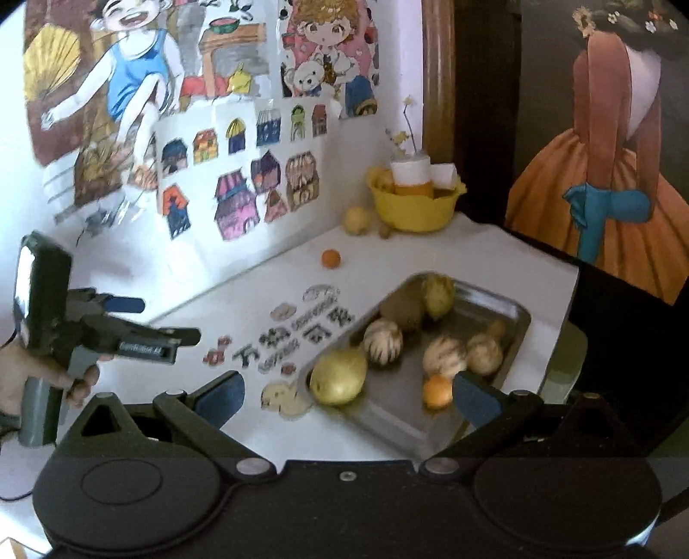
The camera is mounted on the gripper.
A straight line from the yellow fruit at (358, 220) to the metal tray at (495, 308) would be 32.1 centimetres long.
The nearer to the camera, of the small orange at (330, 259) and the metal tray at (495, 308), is the metal tray.
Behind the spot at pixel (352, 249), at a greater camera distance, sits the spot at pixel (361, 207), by 10.1 centimetres.
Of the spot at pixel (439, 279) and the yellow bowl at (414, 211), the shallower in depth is the spot at pixel (439, 279).
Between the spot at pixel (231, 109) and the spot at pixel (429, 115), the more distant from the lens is the spot at pixel (429, 115).
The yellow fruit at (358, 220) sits 63.1 centimetres from the camera.
